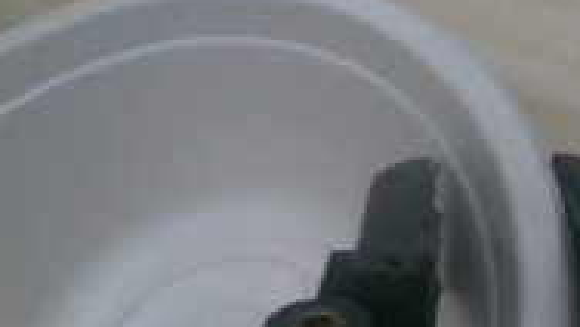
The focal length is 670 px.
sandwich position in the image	No sandwich visible.
range to pixel 547,87	0.148 meters.
bowl position in the image	118,242
